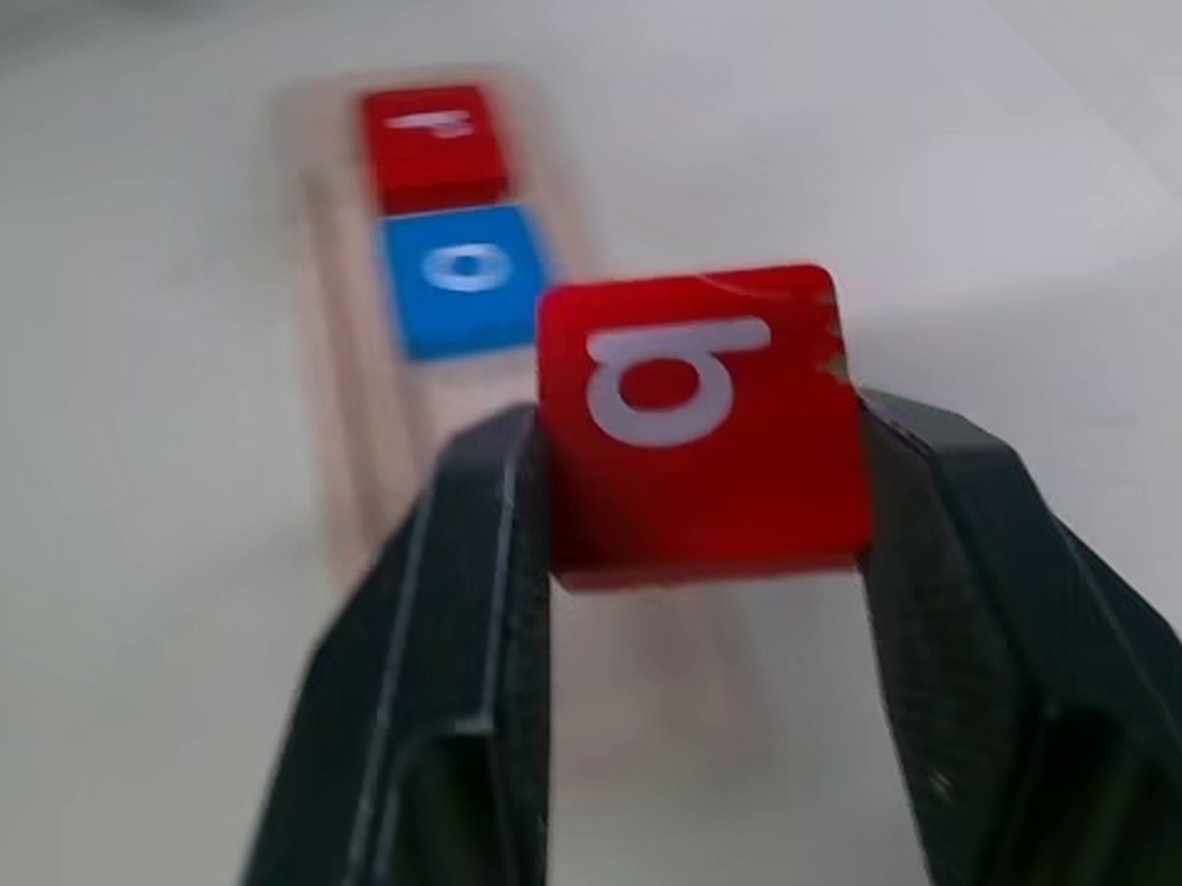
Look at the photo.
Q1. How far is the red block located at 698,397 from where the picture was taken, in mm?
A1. Approximately 100 millimeters.

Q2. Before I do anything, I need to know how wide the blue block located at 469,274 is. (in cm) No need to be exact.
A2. Something like 3 centimeters.

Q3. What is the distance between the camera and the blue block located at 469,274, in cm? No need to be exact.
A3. I'd say 20 centimeters.

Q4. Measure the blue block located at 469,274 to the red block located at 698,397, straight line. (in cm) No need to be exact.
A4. It comes to 11 centimeters.

